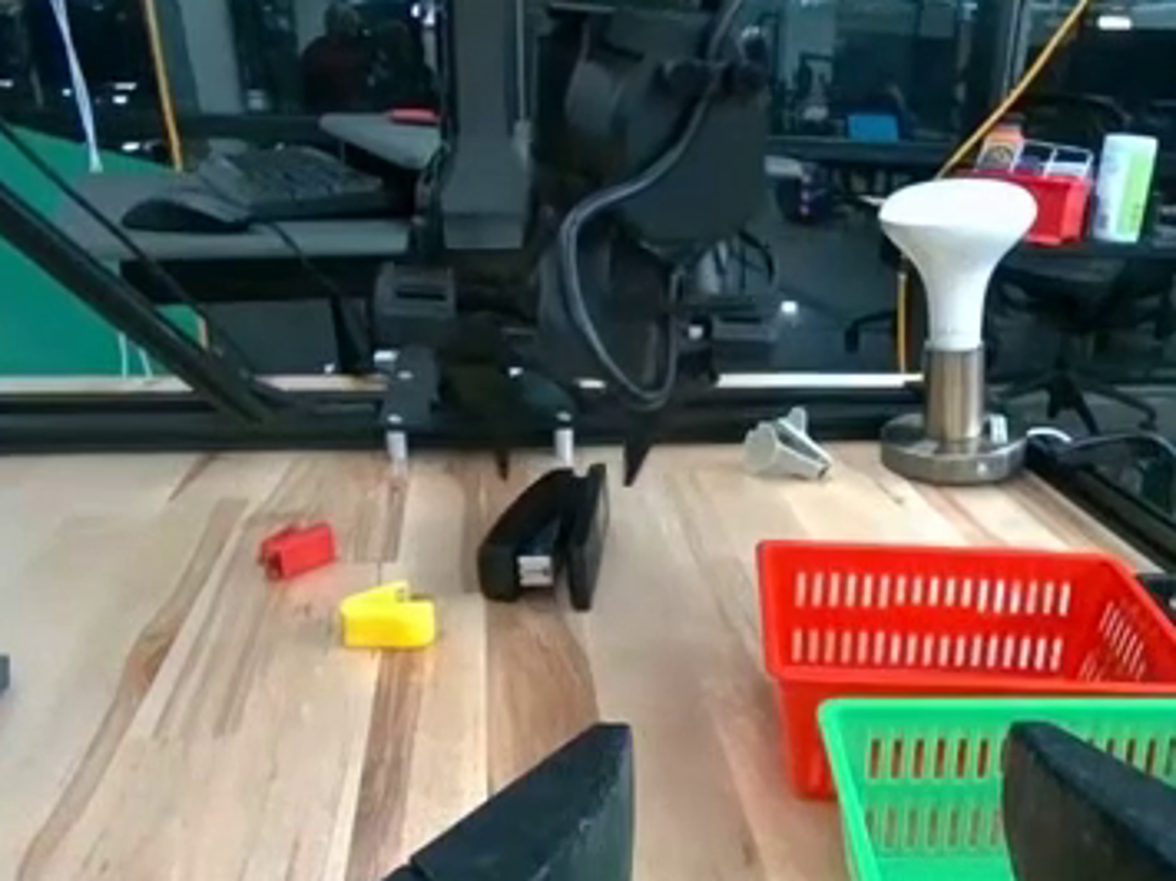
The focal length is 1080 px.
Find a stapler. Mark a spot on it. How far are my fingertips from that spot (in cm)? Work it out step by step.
Where the fingertips would meet: pixel (832, 765), depth ~ 10.9 cm
Stapler: pixel (544, 528), depth ~ 53.8 cm
Ahead = object depth - fingertip depth = 53.8 - 10.9 = 42.9 cm
Right of the fingertips ~ -10.2 cm
Down from the fingertips ~ -4.5 cm
Distance = sqrt(ahead**2 + right**2 + down**2) = sqrt(42.9**2 + (-10.2)**2 + (-4.5)**2) = 44.3 cm
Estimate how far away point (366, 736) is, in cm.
41.0
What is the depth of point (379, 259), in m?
1.074
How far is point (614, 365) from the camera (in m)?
0.437
